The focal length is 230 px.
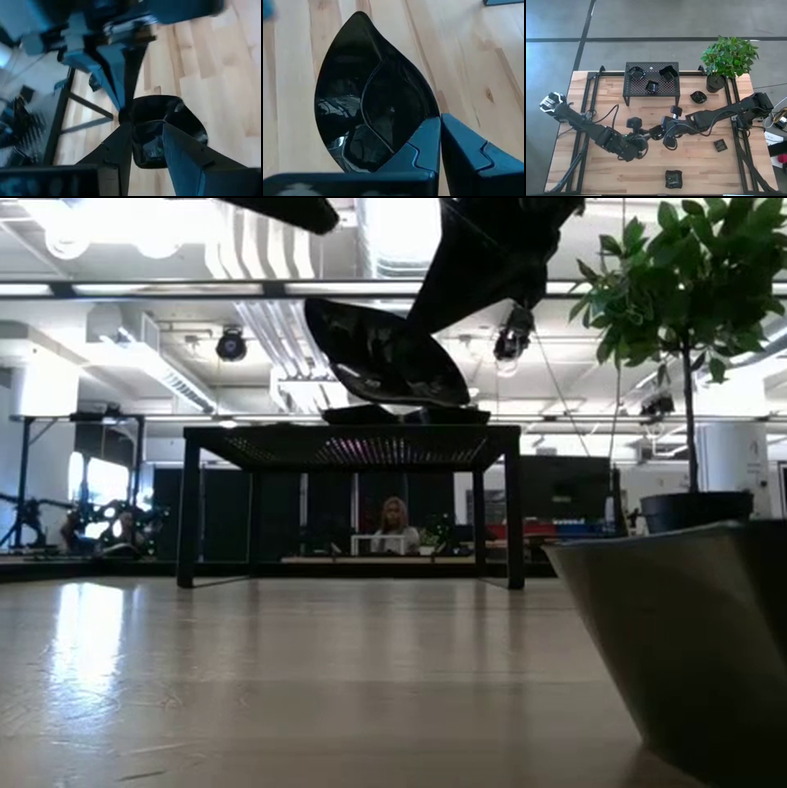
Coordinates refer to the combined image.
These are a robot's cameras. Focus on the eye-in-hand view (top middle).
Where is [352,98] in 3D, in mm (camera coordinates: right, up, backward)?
(-23, 0, -138)

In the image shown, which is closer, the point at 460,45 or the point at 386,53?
the point at 386,53

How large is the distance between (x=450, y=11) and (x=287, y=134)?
0.28 metres

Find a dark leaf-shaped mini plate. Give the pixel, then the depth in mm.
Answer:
(374,102), 132 mm

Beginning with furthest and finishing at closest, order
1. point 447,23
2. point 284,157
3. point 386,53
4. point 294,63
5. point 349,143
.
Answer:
point 447,23
point 294,63
point 284,157
point 349,143
point 386,53

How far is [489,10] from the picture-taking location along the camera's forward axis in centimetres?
34.7

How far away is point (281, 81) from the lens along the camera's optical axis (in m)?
0.29

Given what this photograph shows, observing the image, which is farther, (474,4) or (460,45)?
(474,4)

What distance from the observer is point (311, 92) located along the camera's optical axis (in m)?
0.29

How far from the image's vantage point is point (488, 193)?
0.166 feet

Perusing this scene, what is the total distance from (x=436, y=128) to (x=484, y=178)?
36 millimetres

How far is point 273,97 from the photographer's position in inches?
11.29

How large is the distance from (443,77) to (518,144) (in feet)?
0.41

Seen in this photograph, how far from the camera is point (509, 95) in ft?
0.97

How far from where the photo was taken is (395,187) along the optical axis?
37 mm

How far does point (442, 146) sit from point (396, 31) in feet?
0.85

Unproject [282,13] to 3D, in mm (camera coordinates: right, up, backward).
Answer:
(-151, 116, -330)

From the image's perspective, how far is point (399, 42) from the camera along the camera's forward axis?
1.047 ft
